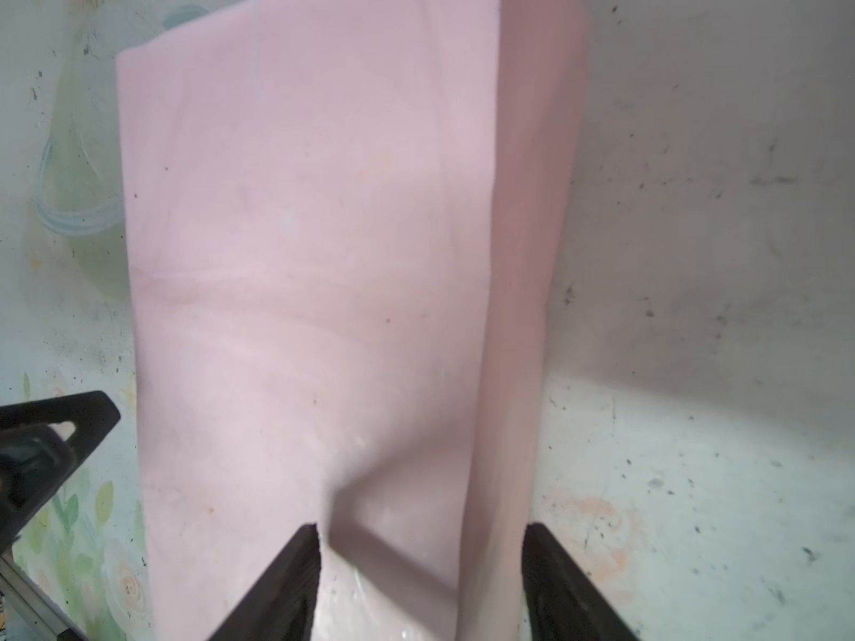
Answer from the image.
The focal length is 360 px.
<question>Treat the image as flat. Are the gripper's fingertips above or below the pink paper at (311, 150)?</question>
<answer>Below.</answer>
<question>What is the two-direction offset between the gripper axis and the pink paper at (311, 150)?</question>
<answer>Left 24 mm, up 87 mm.</answer>
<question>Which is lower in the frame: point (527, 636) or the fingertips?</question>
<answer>Point (527, 636).</answer>
